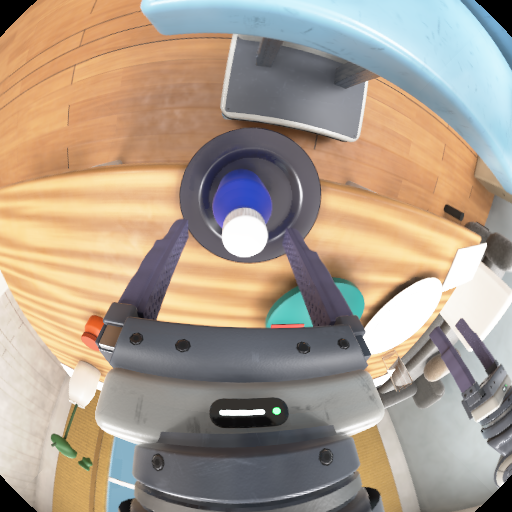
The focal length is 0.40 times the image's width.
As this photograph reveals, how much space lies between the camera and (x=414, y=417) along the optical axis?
1.629m

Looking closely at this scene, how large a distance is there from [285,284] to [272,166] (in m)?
0.182

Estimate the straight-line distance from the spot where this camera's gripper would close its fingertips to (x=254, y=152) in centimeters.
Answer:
10.3

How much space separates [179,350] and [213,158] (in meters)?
0.201

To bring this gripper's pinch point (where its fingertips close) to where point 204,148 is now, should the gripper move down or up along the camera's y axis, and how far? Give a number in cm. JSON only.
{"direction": "up", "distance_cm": 9.6}

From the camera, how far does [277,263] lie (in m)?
0.296

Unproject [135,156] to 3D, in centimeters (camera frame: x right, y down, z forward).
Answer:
(-59.5, -49.2, 79.6)

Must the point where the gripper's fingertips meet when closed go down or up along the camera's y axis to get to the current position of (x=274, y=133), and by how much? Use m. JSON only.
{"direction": "up", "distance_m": 0.112}

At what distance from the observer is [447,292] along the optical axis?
413 millimetres

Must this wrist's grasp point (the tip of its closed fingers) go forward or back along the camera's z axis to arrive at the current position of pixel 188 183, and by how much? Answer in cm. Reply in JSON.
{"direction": "forward", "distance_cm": 4.4}

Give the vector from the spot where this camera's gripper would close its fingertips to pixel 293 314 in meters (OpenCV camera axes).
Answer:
(0.073, 0.109, 0.132)

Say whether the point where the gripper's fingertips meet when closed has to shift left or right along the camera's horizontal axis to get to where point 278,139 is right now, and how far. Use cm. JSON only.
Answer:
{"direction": "right", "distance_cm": 4.0}

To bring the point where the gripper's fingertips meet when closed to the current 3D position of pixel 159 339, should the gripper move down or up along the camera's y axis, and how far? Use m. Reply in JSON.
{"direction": "down", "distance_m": 0.045}

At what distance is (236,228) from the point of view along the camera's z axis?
0.383 feet

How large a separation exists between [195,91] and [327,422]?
1.053 meters

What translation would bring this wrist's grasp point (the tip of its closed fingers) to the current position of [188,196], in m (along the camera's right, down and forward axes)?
(-0.062, -0.049, 0.053)

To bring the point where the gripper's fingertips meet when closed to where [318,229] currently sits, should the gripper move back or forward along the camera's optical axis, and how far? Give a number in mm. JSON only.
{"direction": "forward", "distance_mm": 106}

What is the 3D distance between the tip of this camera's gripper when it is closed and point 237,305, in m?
0.197

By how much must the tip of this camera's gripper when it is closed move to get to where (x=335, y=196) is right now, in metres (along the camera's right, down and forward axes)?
(0.122, -0.060, 0.083)

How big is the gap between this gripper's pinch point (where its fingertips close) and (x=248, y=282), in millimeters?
156
